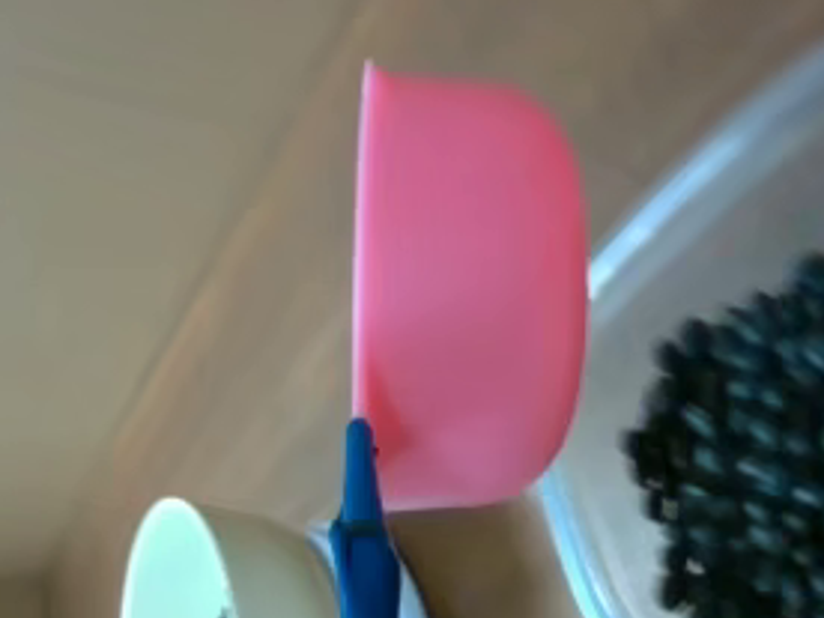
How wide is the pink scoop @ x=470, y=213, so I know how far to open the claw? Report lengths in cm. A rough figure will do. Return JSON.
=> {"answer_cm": 3}
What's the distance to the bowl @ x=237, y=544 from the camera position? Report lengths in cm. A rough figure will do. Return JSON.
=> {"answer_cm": 42}
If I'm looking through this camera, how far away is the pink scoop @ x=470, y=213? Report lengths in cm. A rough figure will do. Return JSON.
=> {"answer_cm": 14}
